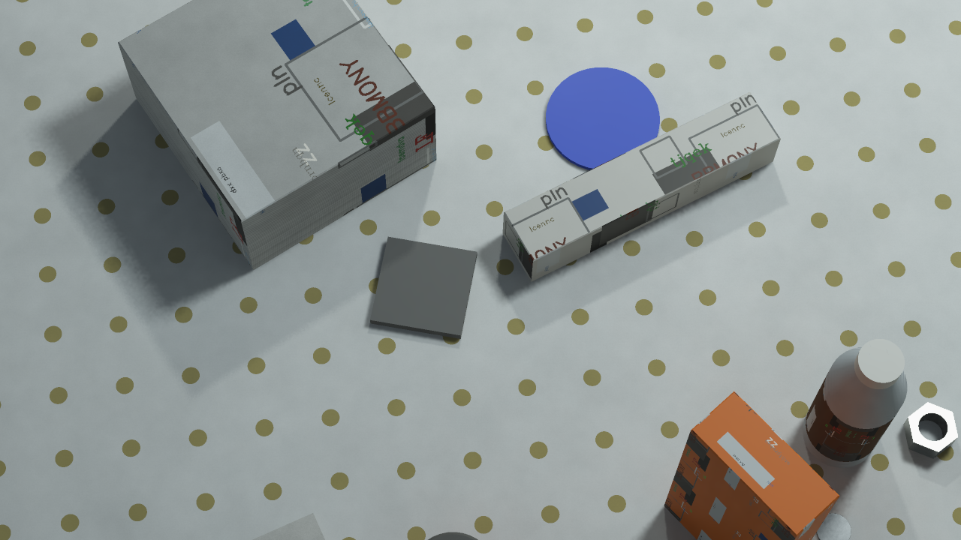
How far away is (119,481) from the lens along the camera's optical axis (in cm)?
140.0

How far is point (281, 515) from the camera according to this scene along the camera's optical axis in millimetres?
1392

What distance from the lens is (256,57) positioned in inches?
56.19

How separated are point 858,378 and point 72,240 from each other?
0.58 metres

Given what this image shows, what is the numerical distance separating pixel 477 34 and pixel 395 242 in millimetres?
188

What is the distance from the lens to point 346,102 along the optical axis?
4.640 feet

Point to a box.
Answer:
(281, 112)

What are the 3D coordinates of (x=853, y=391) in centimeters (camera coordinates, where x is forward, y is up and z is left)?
(129.9, -8.0, -24.3)

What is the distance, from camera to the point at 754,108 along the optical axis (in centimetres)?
147.0

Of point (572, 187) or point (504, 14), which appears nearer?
point (572, 187)

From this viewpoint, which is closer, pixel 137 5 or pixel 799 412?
pixel 799 412

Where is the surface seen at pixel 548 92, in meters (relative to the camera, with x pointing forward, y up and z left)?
(1.519, 0.135, -0.052)

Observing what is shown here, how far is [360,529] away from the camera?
4.556ft

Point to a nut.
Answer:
(937,418)

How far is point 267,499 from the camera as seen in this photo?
4.581 ft

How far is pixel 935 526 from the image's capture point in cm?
139.3

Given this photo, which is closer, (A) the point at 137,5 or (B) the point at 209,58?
(B) the point at 209,58

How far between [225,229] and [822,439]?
460mm

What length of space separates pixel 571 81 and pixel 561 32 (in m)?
0.04
